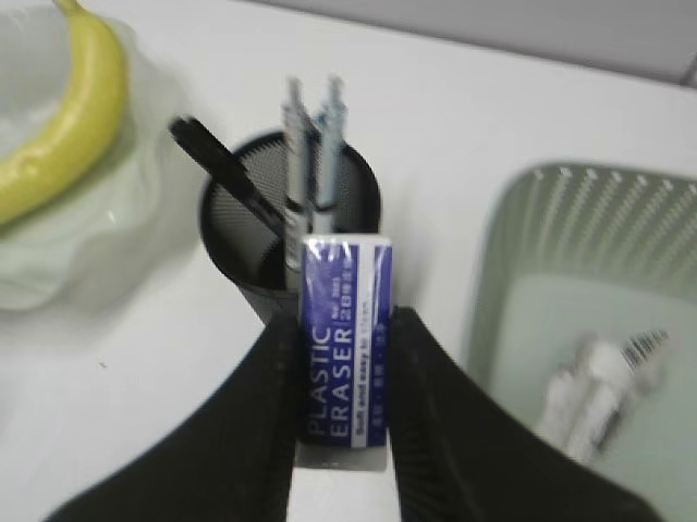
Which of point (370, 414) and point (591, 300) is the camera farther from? point (591, 300)
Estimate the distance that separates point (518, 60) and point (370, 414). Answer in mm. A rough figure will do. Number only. 343
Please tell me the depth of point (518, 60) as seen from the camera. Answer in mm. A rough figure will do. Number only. 387
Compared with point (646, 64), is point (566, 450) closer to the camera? Yes.
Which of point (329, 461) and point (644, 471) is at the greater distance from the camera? point (644, 471)
